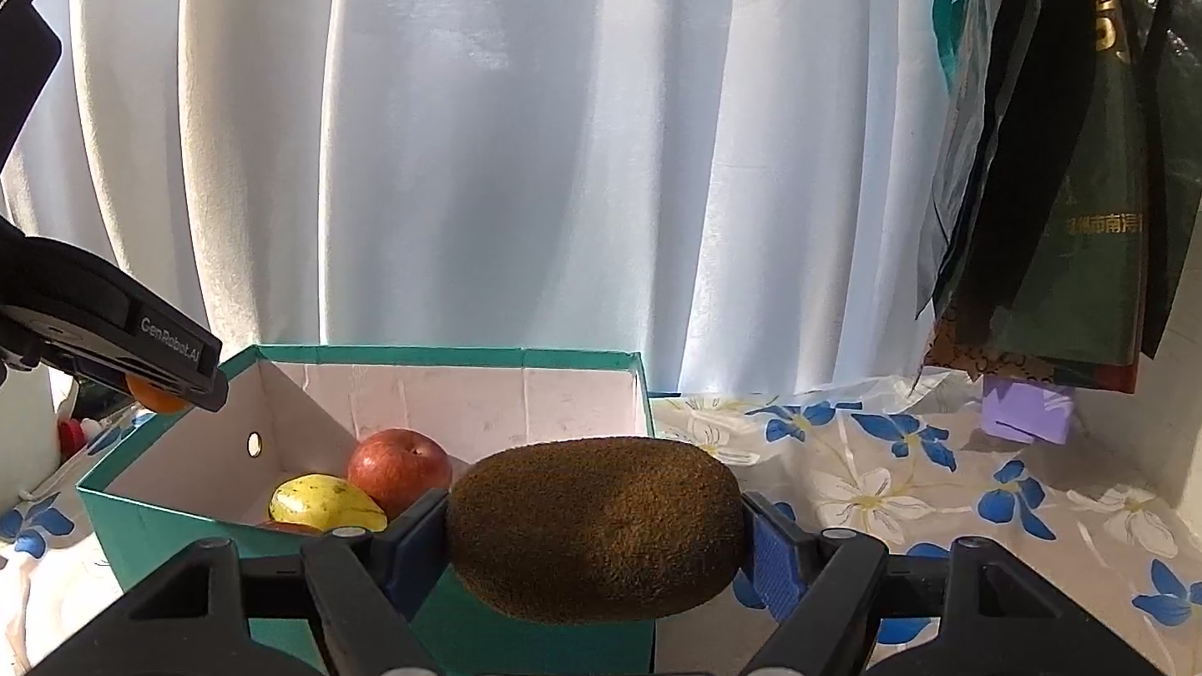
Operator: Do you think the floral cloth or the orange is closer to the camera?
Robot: the orange
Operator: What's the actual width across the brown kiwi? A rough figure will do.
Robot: 38 mm
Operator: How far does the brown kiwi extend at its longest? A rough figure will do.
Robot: 59 mm
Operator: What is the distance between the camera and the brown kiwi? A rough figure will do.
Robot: 113 mm
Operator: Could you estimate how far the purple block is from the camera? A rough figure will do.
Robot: 364 mm
